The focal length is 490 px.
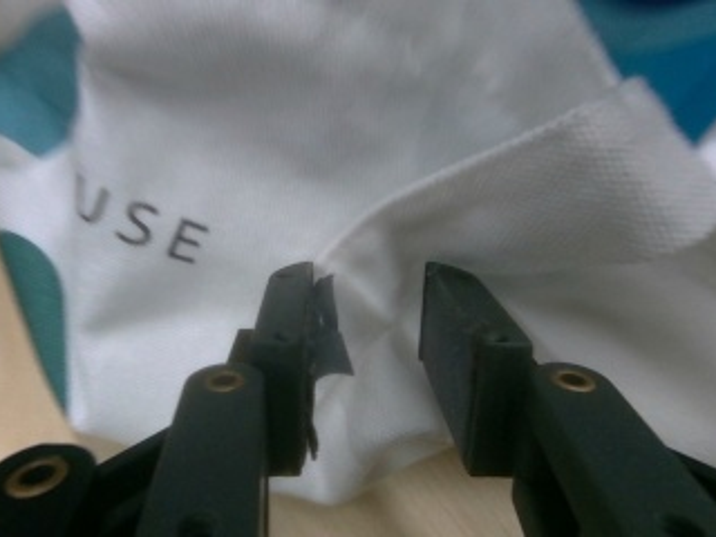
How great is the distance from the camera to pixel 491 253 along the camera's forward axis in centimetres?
9.8

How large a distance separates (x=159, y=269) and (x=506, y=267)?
95 millimetres

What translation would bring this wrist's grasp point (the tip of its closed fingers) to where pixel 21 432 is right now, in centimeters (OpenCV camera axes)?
(-9.7, 3.9, 1.8)

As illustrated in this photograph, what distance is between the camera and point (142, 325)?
5.41 inches

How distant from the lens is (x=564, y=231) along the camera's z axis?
0.090 metres

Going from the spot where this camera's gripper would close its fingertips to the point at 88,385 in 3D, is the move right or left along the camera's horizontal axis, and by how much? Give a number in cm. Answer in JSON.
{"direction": "left", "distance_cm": 7.2}

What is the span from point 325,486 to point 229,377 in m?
0.060

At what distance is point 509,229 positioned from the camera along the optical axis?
0.093 m

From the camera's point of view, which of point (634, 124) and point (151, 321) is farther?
point (151, 321)

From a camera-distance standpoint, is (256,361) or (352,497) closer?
(256,361)

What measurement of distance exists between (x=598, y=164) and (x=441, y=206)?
0.088 feet

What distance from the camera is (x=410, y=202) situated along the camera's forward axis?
0.314 ft

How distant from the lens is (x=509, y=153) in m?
0.084

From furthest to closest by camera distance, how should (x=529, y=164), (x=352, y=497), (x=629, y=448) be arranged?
(x=352, y=497) > (x=529, y=164) > (x=629, y=448)

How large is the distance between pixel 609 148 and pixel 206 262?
105 mm

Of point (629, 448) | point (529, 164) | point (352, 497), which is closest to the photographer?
point (629, 448)

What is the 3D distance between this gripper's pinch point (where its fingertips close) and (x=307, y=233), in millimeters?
36

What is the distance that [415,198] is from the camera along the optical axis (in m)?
0.095

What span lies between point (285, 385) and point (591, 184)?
0.194ft

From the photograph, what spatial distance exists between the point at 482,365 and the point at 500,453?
0.047 ft

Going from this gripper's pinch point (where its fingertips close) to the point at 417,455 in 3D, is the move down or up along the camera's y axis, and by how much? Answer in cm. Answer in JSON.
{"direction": "down", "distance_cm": 3.9}

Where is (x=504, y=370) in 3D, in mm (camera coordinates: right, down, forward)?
(21, 15, 73)

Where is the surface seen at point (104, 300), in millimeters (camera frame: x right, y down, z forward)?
(-73, 9, 135)

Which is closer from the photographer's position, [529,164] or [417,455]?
[529,164]

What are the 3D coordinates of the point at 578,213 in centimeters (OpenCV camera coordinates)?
(3.8, -0.9, 8.6)

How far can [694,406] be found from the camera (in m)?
0.144

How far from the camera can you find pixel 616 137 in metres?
0.079
